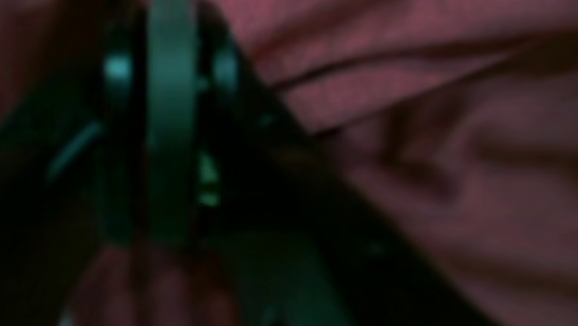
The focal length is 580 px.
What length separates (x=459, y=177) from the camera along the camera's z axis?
16.2cm

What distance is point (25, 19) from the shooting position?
0.152 metres

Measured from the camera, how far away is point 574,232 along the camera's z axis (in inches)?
6.52

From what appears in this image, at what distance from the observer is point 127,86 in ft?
0.293

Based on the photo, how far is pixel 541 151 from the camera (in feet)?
0.535

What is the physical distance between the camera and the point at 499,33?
15.8 cm

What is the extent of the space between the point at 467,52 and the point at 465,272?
56 millimetres

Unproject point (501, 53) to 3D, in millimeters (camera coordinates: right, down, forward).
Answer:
(53, -29, 159)

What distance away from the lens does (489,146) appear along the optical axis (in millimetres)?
162

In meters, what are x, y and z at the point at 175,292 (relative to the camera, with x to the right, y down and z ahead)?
(-0.032, 0.036, 0.163)

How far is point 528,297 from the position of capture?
0.168 meters

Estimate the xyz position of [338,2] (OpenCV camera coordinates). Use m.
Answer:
(0.013, -0.043, 0.156)

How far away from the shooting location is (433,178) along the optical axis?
0.162m

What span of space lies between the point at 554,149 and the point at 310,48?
66 millimetres

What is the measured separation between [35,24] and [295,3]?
0.244 ft
